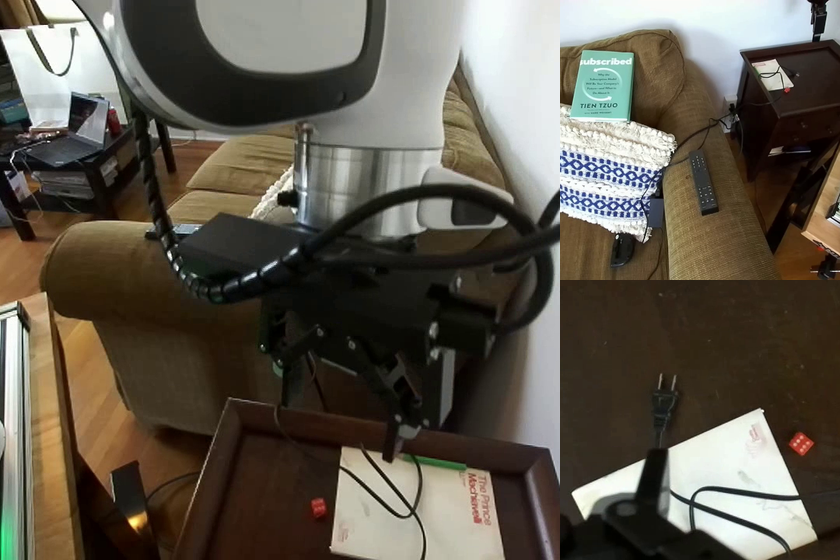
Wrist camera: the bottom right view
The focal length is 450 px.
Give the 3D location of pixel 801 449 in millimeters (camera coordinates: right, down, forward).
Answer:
(85, 25, 375)

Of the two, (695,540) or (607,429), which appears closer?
(695,540)

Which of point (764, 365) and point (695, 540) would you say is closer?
point (695, 540)

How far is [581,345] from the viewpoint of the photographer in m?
0.41

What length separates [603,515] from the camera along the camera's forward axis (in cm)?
11.4

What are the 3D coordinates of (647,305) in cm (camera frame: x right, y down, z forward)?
(-4.7, -10.3, 40.2)

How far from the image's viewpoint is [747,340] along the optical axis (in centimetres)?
39.1

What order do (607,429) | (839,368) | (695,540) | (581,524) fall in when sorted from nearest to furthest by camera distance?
(695,540), (581,524), (839,368), (607,429)

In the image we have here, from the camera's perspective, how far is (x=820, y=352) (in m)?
0.38

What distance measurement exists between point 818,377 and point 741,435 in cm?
8.3

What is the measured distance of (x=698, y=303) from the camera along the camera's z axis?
39.6cm

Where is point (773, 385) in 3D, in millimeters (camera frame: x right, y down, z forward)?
(64, -30, 390)

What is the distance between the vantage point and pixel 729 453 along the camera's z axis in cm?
39.2

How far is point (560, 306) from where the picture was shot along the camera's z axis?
1.354 ft

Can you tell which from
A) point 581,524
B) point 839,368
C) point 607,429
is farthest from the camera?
point 607,429

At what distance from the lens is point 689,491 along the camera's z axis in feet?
1.31

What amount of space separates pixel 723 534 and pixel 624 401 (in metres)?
0.15

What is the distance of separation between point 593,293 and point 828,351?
0.22 meters

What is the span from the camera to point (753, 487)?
390 mm

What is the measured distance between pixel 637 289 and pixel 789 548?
266mm

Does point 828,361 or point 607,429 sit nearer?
point 828,361

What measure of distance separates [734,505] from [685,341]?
15.1 cm

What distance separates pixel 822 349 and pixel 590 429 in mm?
219
